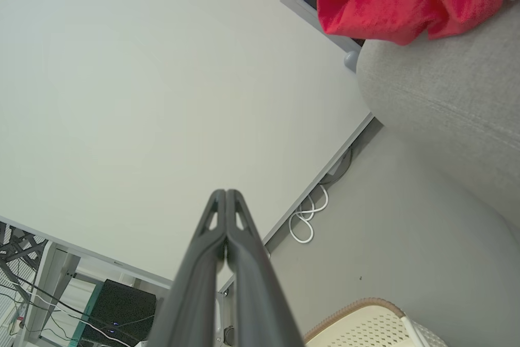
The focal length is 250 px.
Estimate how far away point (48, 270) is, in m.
1.13
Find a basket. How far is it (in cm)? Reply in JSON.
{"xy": [364, 330], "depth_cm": 44.8}
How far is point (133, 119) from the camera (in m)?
0.69
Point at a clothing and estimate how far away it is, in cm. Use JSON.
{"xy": [395, 18], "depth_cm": 22.9}
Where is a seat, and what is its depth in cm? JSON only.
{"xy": [472, 103], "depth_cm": 20.1}
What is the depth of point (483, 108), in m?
0.19
